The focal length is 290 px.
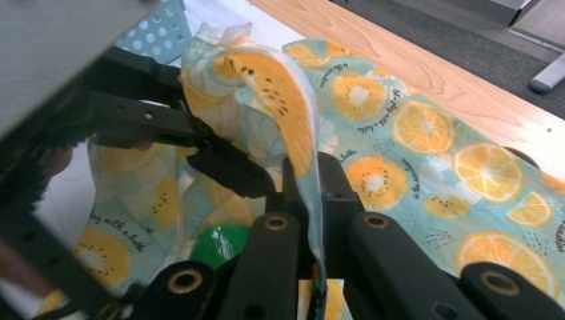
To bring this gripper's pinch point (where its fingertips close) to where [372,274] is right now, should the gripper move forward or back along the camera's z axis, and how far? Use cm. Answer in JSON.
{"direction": "back", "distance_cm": 5.4}

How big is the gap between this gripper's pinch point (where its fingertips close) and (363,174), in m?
0.13

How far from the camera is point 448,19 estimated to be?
1296 millimetres

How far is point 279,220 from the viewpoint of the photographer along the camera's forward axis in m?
0.07

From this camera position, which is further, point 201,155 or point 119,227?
point 119,227

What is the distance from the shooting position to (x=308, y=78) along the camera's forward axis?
0.25m

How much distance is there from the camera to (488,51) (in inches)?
46.06

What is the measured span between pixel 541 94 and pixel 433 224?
3.917ft

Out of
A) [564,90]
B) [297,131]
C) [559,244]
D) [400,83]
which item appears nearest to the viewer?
[297,131]

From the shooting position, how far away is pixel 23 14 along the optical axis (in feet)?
0.28

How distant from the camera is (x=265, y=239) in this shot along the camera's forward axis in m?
0.07

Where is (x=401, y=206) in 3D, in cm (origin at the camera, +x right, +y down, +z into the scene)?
(8.9, 3.4, 21.4)

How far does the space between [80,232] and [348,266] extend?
9.43 inches

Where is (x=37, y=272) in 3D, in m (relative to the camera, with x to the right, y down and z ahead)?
(-0.071, 0.033, 0.084)

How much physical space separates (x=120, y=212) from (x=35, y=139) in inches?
4.63

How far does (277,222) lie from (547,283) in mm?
208

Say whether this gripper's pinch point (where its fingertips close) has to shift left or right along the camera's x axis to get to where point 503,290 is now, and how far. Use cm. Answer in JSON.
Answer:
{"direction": "right", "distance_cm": 3.2}

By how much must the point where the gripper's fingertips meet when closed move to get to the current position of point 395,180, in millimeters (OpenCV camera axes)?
(79, 10, 112)

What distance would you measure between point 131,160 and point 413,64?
11.85 inches

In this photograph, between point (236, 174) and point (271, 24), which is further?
point (271, 24)

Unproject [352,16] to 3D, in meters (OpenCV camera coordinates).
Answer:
(0.094, -0.190, 0.383)

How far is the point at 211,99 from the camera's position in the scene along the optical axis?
116 millimetres

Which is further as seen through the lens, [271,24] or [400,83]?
[271,24]

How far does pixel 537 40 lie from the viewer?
1.18 metres

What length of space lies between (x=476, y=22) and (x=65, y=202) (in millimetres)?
1594

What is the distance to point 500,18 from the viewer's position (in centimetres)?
126.2

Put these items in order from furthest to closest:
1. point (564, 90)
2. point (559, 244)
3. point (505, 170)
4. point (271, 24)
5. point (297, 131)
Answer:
point (564, 90) > point (271, 24) > point (505, 170) > point (559, 244) > point (297, 131)
